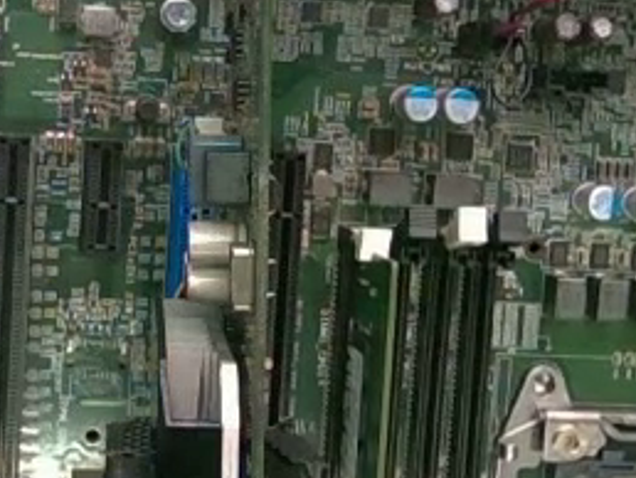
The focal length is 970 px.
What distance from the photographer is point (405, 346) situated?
9.35 inches

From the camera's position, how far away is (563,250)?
0.802 feet

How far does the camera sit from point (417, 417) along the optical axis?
0.791 feet

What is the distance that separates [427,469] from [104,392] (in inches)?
3.11

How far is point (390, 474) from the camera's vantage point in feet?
0.791

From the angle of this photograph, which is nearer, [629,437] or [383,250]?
[383,250]

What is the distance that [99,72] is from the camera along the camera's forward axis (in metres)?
0.216

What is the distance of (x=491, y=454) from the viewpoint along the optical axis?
0.809 feet

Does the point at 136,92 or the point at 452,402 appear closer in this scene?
the point at 136,92

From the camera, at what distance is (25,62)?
0.695ft

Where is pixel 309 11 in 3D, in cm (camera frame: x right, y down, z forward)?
(-0.2, -5.3, 22.4)

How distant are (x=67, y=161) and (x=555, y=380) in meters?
0.128

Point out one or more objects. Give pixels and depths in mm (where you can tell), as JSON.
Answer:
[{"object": "green motherboard", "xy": [605, 264], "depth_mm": 247}, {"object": "gpu", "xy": [205, 388]}]

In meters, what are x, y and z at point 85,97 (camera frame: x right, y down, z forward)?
(-0.053, -0.032, 0.216)

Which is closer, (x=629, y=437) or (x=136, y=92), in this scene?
(x=136, y=92)

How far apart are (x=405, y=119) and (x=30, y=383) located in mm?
107

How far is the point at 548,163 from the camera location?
0.791 feet
